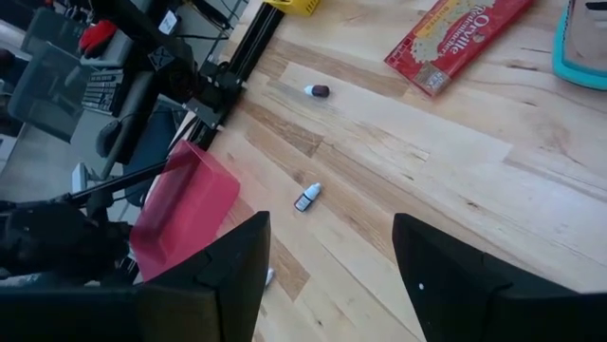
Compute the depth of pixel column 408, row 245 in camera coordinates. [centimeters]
9.4cm
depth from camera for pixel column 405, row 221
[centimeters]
9.9cm
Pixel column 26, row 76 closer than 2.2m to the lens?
yep
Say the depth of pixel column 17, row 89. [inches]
60.8in
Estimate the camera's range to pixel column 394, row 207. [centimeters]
37.6cm
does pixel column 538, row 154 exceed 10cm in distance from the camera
yep
